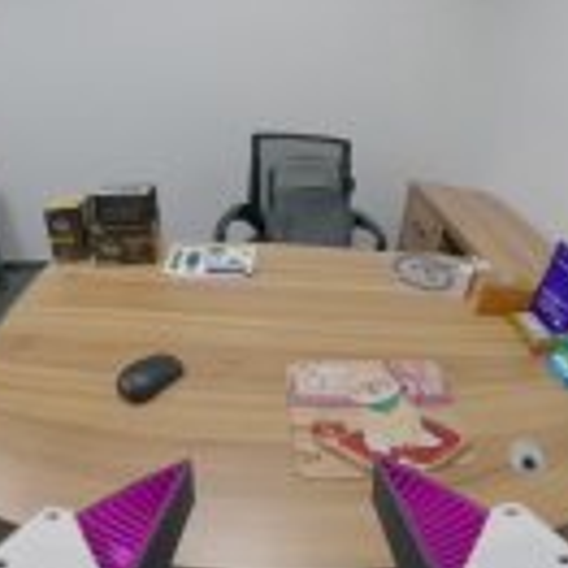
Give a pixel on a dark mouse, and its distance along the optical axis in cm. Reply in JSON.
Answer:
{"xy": [149, 379], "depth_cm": 50.3}

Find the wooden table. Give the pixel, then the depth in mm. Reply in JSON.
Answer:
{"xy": [41, 427], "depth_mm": 432}

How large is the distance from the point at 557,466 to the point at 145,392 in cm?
64.1

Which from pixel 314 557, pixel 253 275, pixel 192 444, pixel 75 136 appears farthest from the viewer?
pixel 75 136

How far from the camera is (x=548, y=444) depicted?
459mm

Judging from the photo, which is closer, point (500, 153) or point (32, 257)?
point (500, 153)

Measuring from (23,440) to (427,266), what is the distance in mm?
919

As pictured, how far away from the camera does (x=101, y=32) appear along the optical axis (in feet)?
4.77

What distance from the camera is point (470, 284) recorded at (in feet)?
2.52

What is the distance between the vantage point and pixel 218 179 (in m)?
1.93

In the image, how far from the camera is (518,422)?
0.50 metres

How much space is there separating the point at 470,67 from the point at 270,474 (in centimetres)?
206.5

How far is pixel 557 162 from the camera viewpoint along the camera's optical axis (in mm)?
1148

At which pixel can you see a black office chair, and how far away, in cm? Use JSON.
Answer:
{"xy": [310, 184], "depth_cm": 145.1}

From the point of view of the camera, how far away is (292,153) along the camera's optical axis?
152.6 centimetres

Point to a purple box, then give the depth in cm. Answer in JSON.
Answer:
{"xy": [565, 284], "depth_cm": 67.3}

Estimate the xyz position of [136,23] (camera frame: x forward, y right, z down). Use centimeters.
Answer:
(145.4, -73.4, -134.1)

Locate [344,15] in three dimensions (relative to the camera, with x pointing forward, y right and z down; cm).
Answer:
(147.6, 28.6, -132.4)

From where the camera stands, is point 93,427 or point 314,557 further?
point 93,427

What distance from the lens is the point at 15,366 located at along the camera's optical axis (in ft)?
1.71

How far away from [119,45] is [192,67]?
434 millimetres
